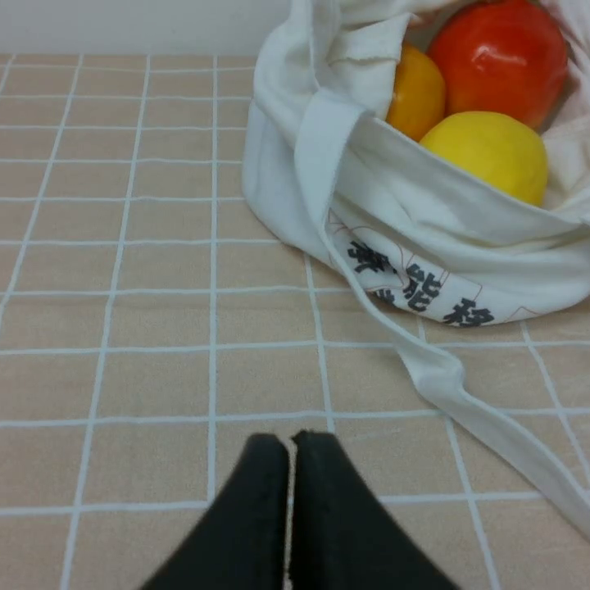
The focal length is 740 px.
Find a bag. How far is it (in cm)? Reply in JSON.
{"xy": [473, 259], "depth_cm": 30.1}
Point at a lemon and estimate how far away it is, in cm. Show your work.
Location: (483, 142)
Opposite edges: (444, 119), (547, 177)
Apparent span = √((547 - 444)² + (177 - 119)²) = 118 px
True span ≈ 5.4 cm
Distance = focal length · true span / apparent span = 740 · 5.4 / 118 = 33.9 cm
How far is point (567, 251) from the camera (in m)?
0.300
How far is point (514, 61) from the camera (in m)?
0.364
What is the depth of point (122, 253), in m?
0.363
